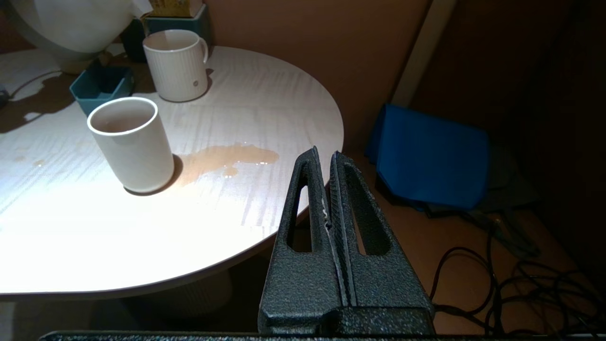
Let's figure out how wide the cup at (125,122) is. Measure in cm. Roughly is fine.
I'd estimate 7 centimeters.
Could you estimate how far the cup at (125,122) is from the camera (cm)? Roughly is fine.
Roughly 37 centimeters.
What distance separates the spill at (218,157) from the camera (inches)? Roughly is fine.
The spill at (218,157) sits about 17 inches away.
